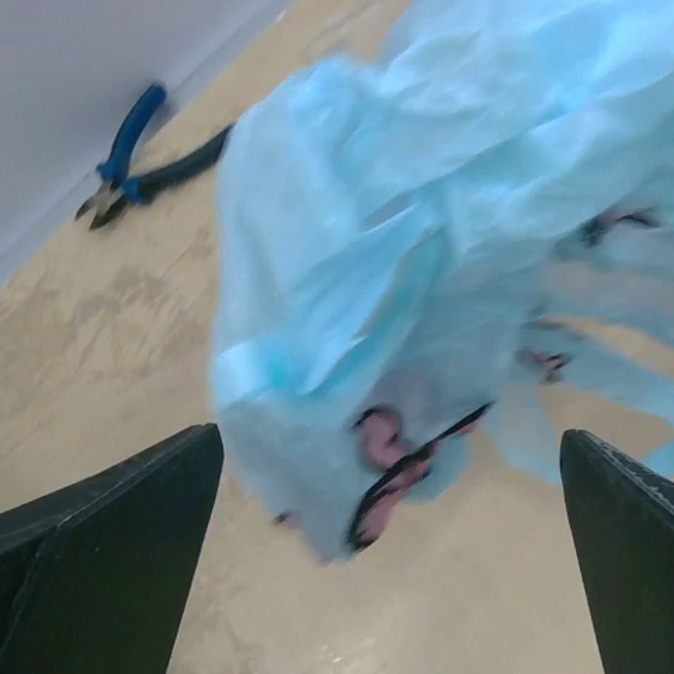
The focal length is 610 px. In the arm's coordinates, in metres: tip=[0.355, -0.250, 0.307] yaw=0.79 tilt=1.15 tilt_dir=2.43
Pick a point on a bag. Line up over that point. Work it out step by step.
Bag: at (407, 266)
Where the gripper would land: (462, 501)
Offset right in the picture ≈ 0.009 m (measured parallel to the ground, though from here the point appears left of the landing spot)
Offset up in the picture ≈ 0.033 m
Picture right, in the arm's axes = (cos(yaw), sin(yaw)) = (cos(0.79), sin(0.79)) = (0.704, 0.710)
Picture up, in the arm's axes = (-sin(yaw), cos(yaw)) = (-0.710, 0.704)
Move = offset right · picture right + offset up · picture up = 0.009 · (0.704, 0.710) + 0.033 · (-0.710, 0.704) = (-0.017, 0.030) m
Goal = tip + move = (0.355, -0.250) + (-0.017, 0.030) = (0.338, -0.220) m
Distance to move = √((-0.017)² + 0.030²) = 0.034 m
Lined up already (within 0.02 m)? 0.034 ≥ 0.02, so no
